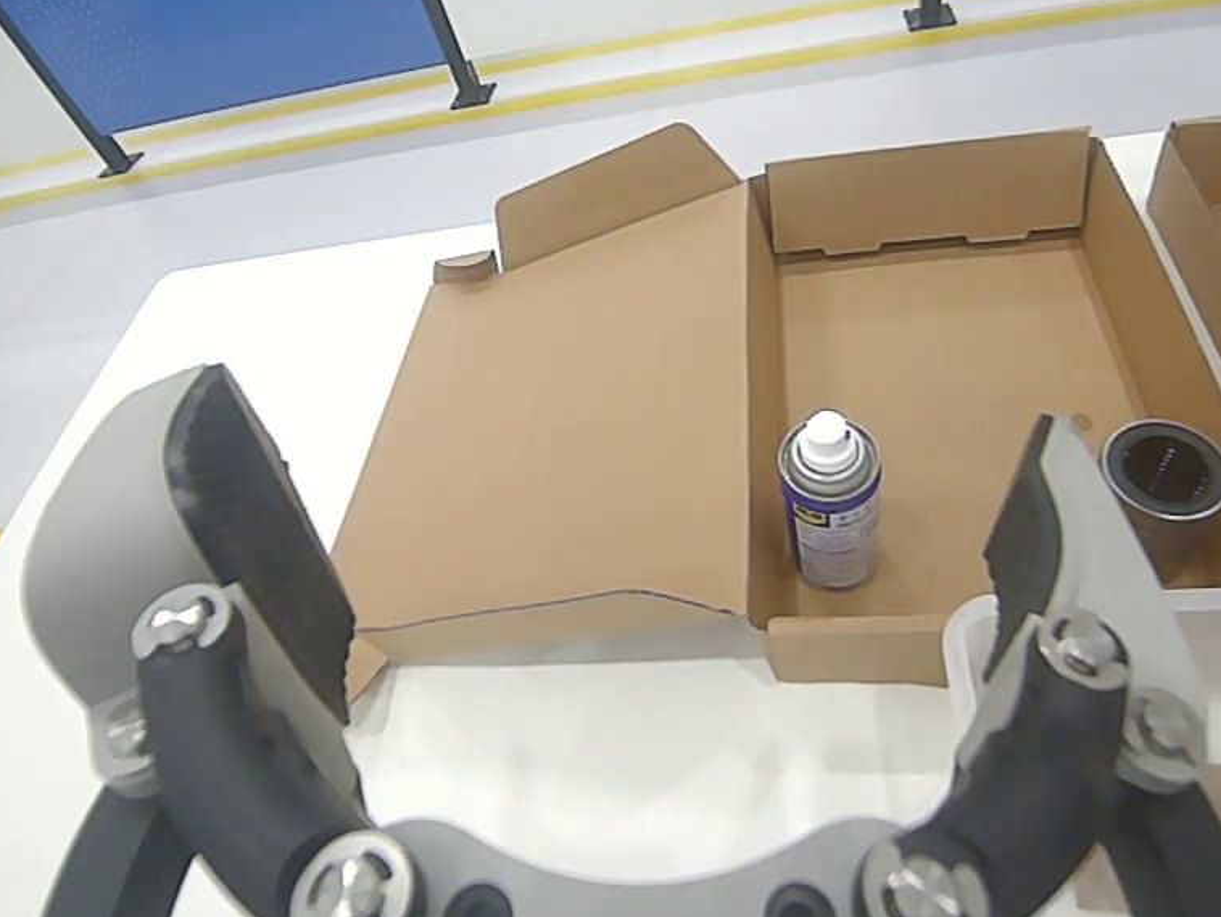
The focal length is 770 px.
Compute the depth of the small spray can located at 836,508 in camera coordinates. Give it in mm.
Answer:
Looks like 328 millimetres.
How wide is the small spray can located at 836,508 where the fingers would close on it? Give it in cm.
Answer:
Somewhere near 4.3 centimetres.
